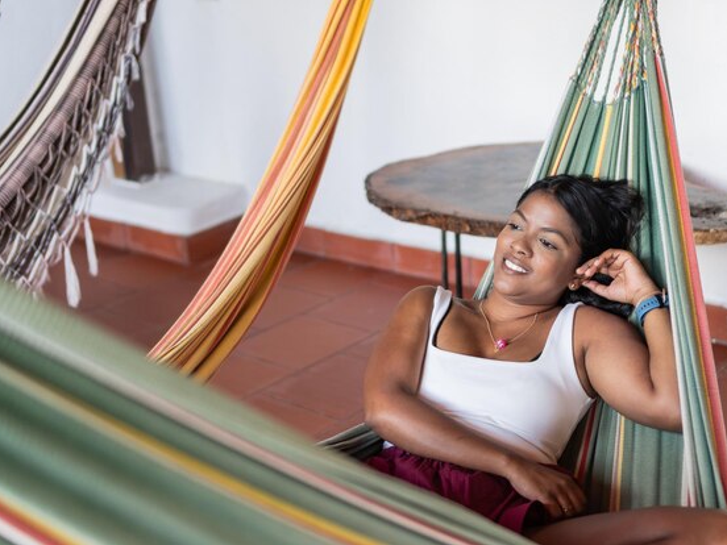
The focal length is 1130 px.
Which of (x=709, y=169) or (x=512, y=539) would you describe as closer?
(x=512, y=539)

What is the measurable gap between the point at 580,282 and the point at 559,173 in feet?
0.65

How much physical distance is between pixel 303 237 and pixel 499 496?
6.91 ft

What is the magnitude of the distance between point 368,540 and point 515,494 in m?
0.58

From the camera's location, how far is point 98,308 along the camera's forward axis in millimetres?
3169

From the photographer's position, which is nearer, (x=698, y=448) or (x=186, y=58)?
(x=698, y=448)

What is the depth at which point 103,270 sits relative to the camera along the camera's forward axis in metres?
3.49

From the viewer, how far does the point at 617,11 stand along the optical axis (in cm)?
174

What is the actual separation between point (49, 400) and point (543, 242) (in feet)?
3.06

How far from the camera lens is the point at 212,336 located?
5.89ft

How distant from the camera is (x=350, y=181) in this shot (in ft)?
11.1

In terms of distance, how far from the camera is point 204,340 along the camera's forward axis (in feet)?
5.86

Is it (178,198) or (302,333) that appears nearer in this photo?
(302,333)

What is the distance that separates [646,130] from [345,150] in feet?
5.71

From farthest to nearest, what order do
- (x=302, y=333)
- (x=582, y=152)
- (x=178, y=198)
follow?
(x=178, y=198), (x=302, y=333), (x=582, y=152)

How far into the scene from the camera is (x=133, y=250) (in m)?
3.67

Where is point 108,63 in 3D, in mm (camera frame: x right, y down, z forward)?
(-538, -441, 2397)

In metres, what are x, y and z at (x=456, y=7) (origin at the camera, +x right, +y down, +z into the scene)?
(0.25, -0.70, 3.00)

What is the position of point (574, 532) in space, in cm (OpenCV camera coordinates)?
(27, 33, 142)

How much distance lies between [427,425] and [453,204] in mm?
893

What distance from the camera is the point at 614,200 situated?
65.1 inches

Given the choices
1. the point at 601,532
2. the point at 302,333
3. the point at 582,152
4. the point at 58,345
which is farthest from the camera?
the point at 302,333

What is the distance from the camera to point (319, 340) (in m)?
2.89
